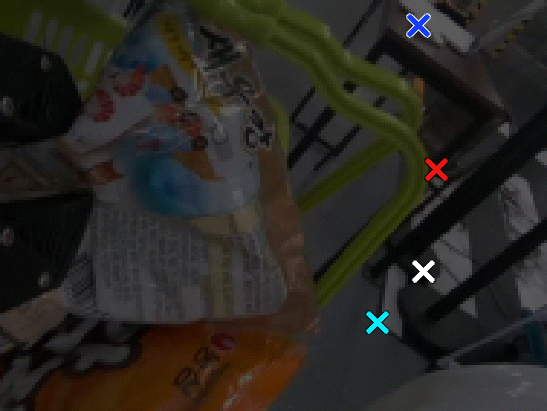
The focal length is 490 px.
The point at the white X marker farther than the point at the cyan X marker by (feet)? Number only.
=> 1.0
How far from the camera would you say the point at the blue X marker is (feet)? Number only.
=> 4.1
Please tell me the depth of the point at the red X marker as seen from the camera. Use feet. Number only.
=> 4.3
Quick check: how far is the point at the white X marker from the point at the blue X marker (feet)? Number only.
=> 4.3
